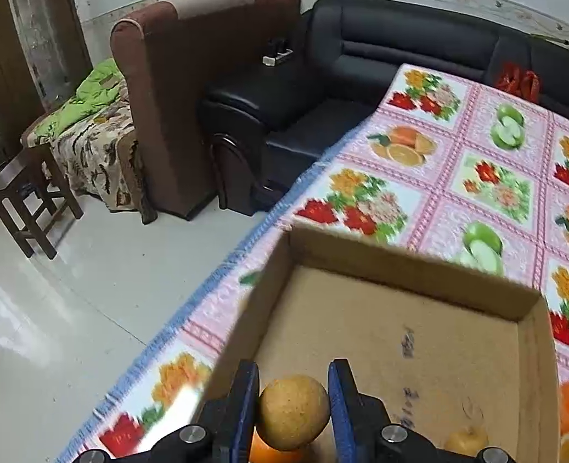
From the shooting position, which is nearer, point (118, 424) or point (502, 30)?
point (118, 424)

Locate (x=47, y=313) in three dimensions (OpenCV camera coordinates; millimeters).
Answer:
(-1057, 320, 1201)

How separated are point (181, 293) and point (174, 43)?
920 millimetres

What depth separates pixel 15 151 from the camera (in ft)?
6.879

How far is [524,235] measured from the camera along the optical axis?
279 millimetres

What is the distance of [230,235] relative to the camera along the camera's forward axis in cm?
143.1

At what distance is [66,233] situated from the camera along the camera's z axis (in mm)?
1561

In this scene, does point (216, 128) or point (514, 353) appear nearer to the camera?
point (514, 353)

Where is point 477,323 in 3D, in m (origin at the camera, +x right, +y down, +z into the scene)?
(0.145, 0.064, 0.216)

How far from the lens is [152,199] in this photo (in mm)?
1489

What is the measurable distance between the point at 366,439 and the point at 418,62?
4.781 feet

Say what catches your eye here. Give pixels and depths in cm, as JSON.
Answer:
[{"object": "yellowish round fruit", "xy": [466, 439], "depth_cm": 14.0}, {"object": "shallow cardboard box", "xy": [542, 362], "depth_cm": 16.6}]

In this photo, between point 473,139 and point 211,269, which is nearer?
point 473,139

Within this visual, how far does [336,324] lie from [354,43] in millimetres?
1418

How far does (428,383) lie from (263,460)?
115 millimetres

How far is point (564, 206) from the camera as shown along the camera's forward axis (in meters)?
0.306

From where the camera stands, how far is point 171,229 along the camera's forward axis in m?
1.485

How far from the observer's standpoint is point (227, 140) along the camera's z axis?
1269 mm
